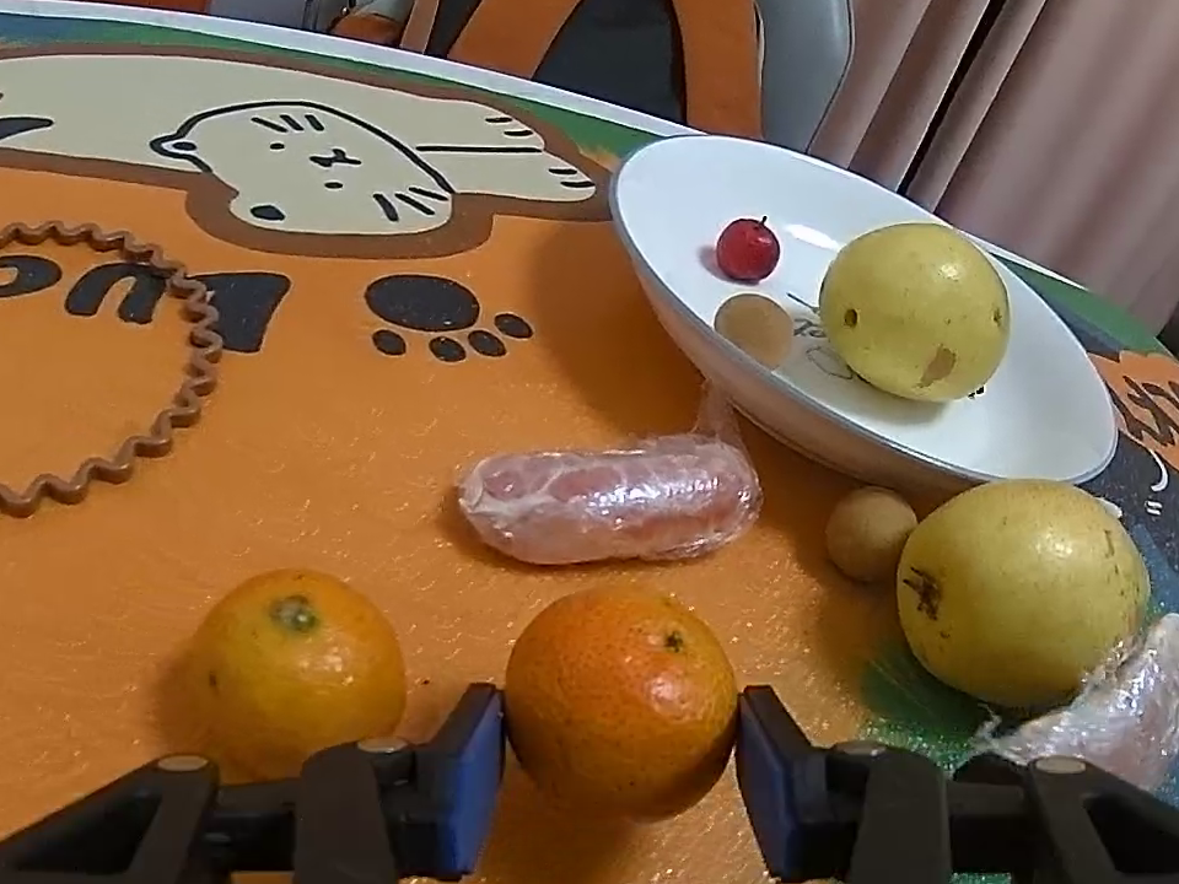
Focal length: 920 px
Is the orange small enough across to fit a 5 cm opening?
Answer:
Yes
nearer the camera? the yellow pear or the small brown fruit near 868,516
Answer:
The small brown fruit
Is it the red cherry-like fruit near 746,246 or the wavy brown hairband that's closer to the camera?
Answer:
The wavy brown hairband
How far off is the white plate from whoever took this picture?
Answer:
~32.6 cm
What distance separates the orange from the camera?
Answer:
~13.4 cm
